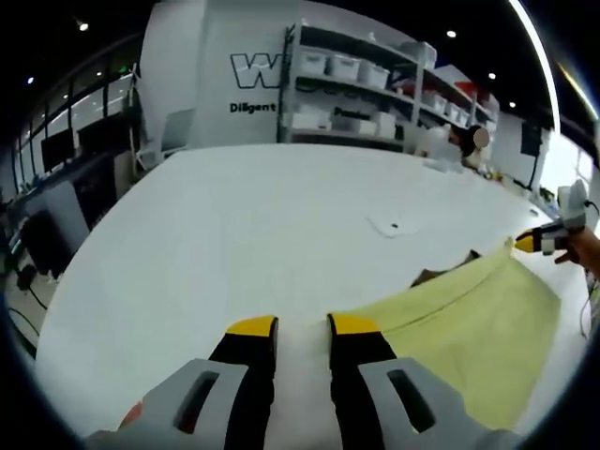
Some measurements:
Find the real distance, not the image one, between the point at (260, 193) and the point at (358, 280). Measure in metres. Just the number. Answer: 0.220
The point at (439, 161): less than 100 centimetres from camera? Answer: Yes.
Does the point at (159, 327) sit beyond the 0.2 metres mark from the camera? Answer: No.
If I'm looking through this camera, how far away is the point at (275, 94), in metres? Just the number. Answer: 1.949
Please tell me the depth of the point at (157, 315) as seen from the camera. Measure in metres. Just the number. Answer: 0.118
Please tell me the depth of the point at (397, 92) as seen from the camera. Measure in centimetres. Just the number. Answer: 181.6
